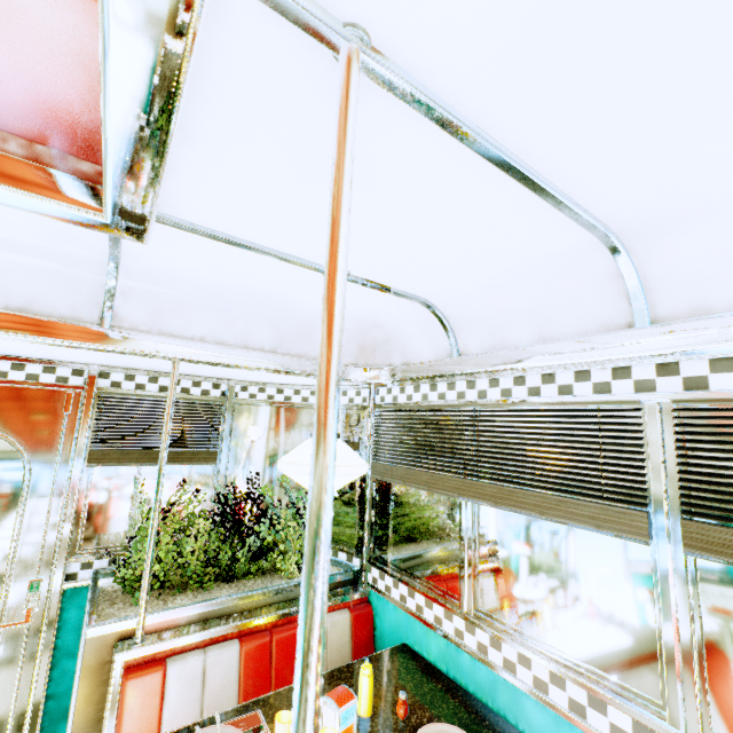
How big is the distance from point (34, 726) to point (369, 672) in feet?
7.92

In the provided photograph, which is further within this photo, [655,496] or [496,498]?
[496,498]

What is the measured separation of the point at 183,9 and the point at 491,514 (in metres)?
2.34

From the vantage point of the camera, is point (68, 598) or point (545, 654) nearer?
point (545, 654)

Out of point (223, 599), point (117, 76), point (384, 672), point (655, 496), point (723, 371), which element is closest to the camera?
point (117, 76)

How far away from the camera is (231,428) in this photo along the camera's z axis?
3.41 metres

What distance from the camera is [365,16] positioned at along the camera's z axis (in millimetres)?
699

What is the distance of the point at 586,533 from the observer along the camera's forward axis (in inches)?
67.1

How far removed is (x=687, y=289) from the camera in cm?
139

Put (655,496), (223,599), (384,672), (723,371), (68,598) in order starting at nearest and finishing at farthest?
(723,371), (655,496), (384,672), (223,599), (68,598)

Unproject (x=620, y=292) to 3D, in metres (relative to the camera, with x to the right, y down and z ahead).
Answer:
(1.08, -0.31, 1.55)

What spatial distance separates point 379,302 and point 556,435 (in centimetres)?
124

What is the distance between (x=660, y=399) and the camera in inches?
59.0

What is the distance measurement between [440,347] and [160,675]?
245cm

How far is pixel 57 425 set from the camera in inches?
105

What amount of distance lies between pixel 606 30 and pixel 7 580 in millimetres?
3916

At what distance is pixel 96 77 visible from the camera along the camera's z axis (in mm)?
980

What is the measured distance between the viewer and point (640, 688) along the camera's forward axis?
4.83 feet

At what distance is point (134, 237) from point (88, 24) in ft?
2.26

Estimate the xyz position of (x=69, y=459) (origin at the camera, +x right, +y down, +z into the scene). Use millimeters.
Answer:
(-2178, 684, 2686)

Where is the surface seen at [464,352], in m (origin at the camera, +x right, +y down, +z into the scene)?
(0.61, -0.09, 2.28)

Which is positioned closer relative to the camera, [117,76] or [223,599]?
[117,76]

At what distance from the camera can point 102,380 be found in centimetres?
286
